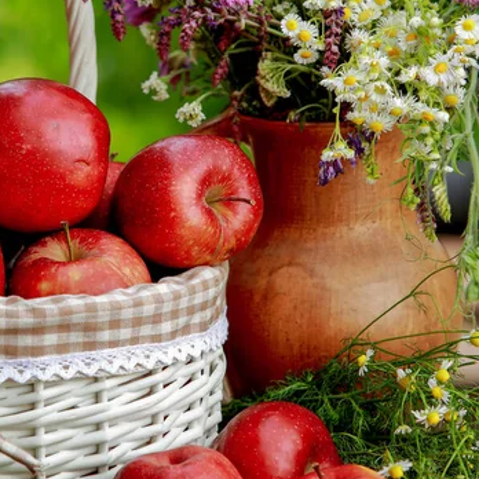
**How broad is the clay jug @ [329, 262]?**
5.8 inches

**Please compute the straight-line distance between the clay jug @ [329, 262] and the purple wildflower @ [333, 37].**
6.2 inches

